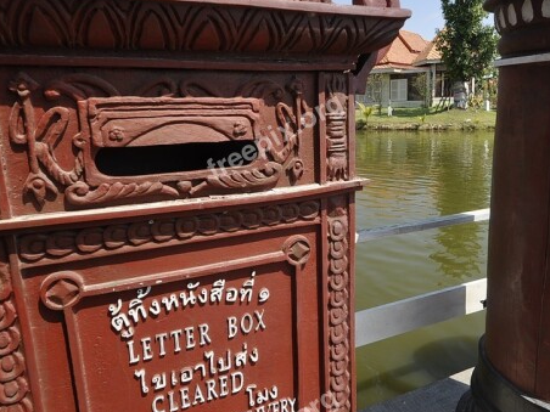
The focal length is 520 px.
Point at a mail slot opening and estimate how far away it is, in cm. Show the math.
Position in the image: (175, 158)
Edge pixels: (95, 163), (256, 152)
Span in pixels = sqrt((256 - 95)^2 + (163 - 152)^2) = 161 px
Actual span ≈ 24.4 cm
Distance from the camera = focal length * actual span / span in pixels = 520 * 24.4 / 161 = 78.8 cm
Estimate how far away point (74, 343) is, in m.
0.641
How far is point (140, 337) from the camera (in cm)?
66.8
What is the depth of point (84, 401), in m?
0.651
